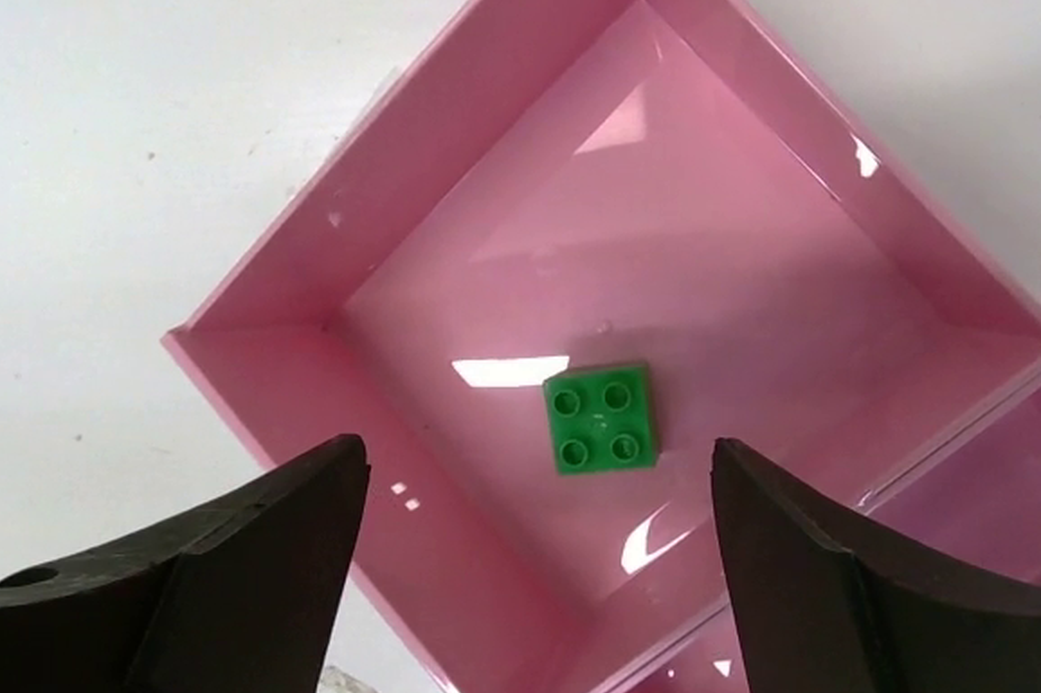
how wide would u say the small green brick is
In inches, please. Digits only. 1.2
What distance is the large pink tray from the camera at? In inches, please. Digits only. 9.1
